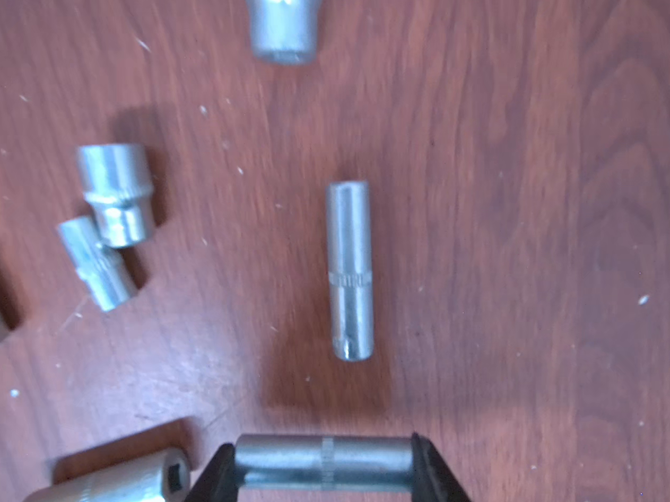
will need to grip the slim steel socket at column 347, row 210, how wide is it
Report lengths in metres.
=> approximately 0.011 metres
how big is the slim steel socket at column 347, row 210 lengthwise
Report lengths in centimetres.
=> approximately 4.4 centimetres
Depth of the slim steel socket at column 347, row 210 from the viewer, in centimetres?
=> approximately 8.9 centimetres
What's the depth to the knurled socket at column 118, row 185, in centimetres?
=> approximately 8.4 centimetres
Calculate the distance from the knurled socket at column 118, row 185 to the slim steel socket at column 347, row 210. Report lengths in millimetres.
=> approximately 54 millimetres
